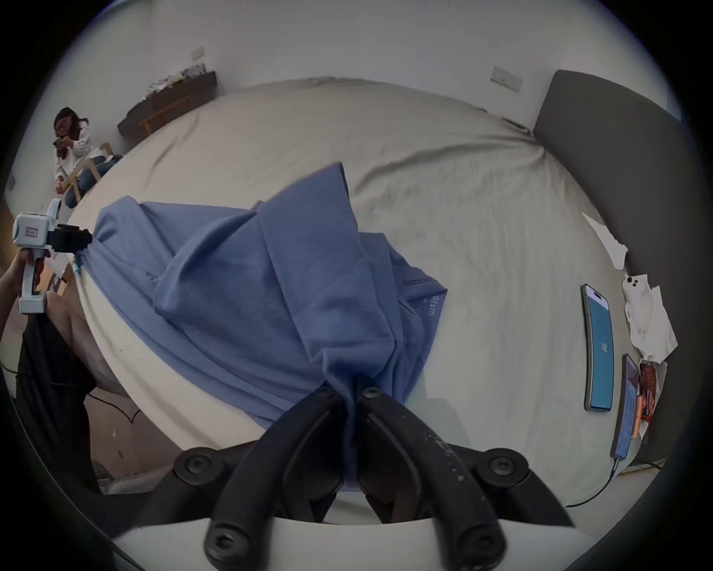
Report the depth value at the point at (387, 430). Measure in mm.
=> About 62mm.
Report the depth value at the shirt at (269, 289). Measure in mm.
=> About 140mm.
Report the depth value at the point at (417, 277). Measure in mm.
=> About 166mm.
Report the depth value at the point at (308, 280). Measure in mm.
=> About 129mm.
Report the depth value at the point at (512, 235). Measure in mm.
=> About 211mm.
